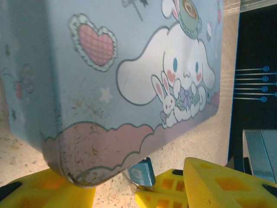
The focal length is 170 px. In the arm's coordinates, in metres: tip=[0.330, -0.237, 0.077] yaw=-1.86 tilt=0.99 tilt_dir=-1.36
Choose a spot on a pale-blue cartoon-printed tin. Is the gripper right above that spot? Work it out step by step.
Pale-blue cartoon-printed tin: pixel (130, 64)
Spot straight below the gripper: (140, 165)
Error right in the image ~ -0.018 m
Error up in the image ~ 0.052 m
Image right, in the arm's axes = (cos(yaw), sin(yaw)) = (cos(-1.86), sin(-1.86)) = (-0.285, -0.958)
Image up, in the arm's axes = (-sin(yaw), cos(yaw)) = (0.958, -0.285)
Move = error right * image right + error up * image up = -0.018 * (-0.285, -0.958) + 0.052 * (0.958, -0.285) = (0.055, 0.002) m
New position = tip + move = (0.330, -0.237) + (0.055, 0.002) = (0.385, -0.235) m
Distance to move = sqrt(0.055**2 + 0.002**2) = 0.055 m
Lined up (within 0.02 m)? 0.055 >= 0.02, so no
